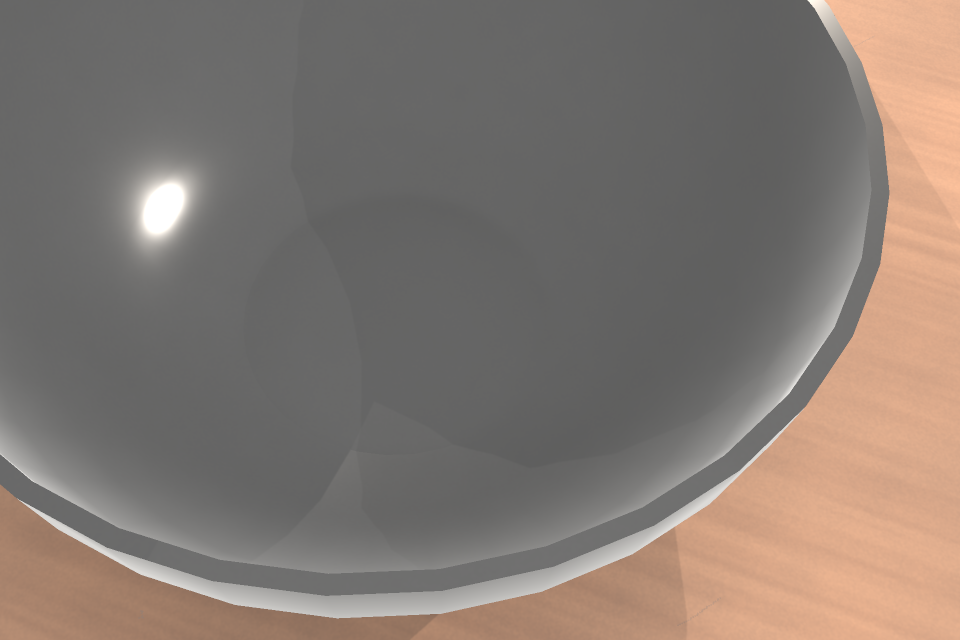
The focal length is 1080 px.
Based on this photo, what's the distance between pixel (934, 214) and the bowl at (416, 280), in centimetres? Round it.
13

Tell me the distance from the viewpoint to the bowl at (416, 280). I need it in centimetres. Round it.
25

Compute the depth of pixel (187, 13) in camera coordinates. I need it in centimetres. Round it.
25

